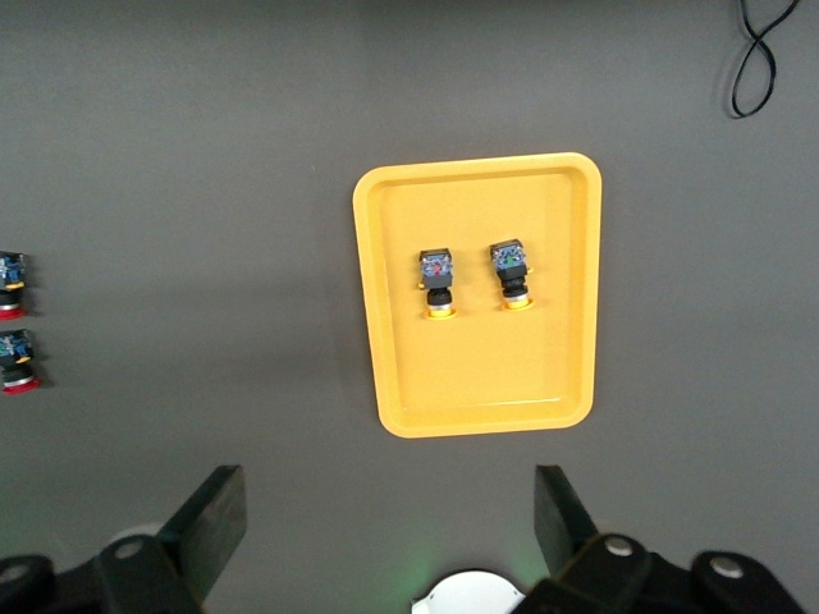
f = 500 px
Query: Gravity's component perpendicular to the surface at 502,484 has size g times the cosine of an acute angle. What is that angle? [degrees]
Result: 0 degrees
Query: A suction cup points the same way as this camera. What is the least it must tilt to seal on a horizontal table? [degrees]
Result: 19 degrees
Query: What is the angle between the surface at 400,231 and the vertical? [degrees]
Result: 89 degrees
